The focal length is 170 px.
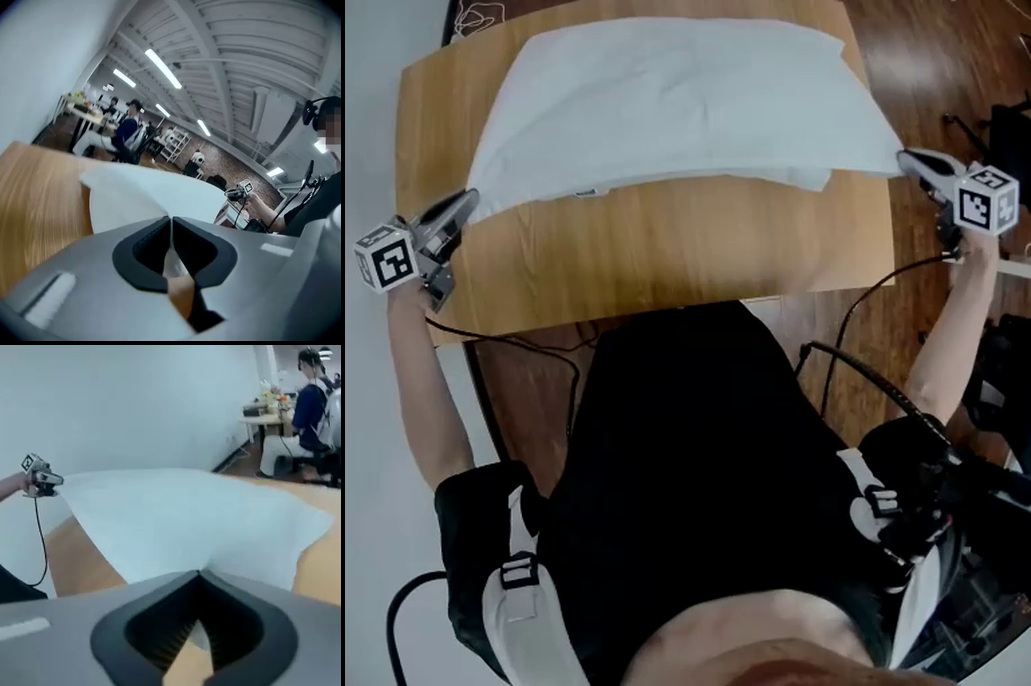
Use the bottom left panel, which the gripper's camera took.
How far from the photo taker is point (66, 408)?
0.996 m

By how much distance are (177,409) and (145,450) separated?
60.5 cm

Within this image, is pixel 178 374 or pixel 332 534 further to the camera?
pixel 178 374

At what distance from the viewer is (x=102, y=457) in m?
1.296

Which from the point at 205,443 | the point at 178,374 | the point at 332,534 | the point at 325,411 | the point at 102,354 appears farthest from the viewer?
the point at 205,443

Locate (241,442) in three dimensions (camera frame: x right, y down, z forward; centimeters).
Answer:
(124.9, -129.5, 265.6)

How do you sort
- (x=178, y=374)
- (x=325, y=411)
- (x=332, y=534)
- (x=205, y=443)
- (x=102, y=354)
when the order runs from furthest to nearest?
1. (x=205, y=443)
2. (x=178, y=374)
3. (x=102, y=354)
4. (x=325, y=411)
5. (x=332, y=534)

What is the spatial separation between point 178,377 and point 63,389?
118.7cm

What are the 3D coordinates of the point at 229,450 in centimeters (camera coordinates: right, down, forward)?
(91.6, -103.0, 244.0)

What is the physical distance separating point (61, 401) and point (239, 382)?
8.940 ft

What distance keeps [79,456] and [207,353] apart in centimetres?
207.4

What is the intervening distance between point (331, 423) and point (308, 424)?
0.663ft

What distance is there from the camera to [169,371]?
1.388m

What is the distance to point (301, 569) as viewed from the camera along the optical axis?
31.3 centimetres

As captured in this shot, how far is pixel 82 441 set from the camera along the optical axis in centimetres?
115.4

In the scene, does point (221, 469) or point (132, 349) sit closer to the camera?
point (132, 349)

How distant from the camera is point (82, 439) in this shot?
1149 millimetres

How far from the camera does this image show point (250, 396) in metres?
2.516

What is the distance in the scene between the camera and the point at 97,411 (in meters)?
1.142

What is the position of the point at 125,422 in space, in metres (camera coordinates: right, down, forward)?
(-0.410, -0.783, 1.319)

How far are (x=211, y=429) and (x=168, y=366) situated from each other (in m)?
0.992

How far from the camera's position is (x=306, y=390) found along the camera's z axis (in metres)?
0.752

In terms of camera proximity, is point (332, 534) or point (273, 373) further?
point (273, 373)
